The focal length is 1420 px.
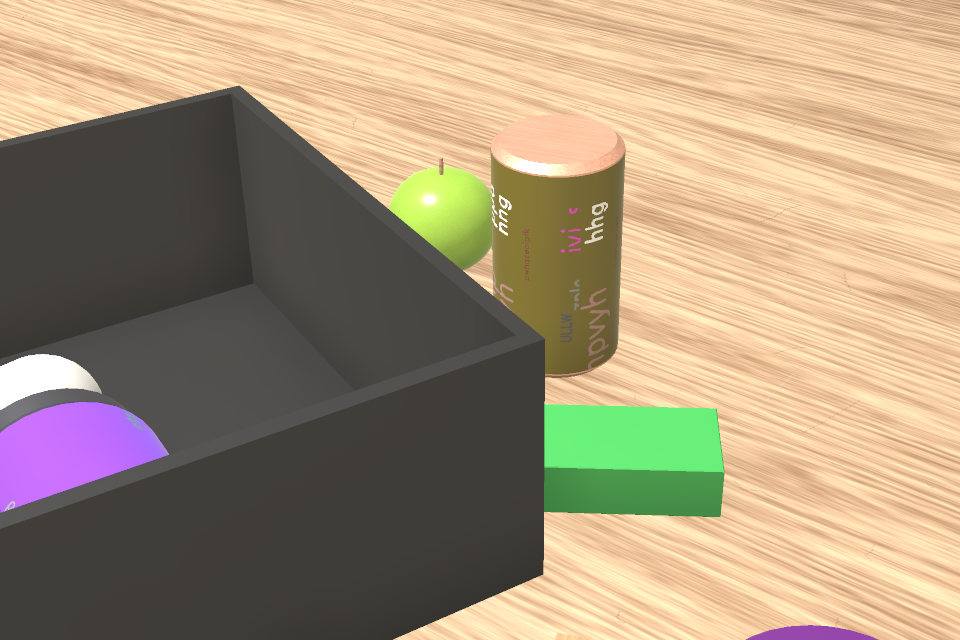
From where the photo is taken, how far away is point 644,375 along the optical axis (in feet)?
2.418

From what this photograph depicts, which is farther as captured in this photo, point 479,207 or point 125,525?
point 479,207

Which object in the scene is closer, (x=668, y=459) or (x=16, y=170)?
(x=668, y=459)

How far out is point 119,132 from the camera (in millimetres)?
734

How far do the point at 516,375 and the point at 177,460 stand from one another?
0.135 meters

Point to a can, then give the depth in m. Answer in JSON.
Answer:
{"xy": [560, 235], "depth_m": 0.688}

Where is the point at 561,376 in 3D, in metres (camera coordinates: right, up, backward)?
(0.042, -0.029, -0.733)

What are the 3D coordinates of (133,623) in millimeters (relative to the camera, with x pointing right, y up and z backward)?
(-123, -107, -504)

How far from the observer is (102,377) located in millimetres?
740

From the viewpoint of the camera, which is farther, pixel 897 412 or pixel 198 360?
pixel 198 360

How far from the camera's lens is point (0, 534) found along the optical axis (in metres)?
0.458

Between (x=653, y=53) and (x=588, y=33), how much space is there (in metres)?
0.067

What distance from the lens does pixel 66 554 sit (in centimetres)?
47.5

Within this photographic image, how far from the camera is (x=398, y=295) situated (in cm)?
63.9

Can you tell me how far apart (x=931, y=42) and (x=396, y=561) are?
755 mm

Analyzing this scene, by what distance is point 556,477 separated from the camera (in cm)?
63.4

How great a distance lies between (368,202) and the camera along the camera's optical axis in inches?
25.46

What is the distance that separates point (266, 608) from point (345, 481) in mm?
58
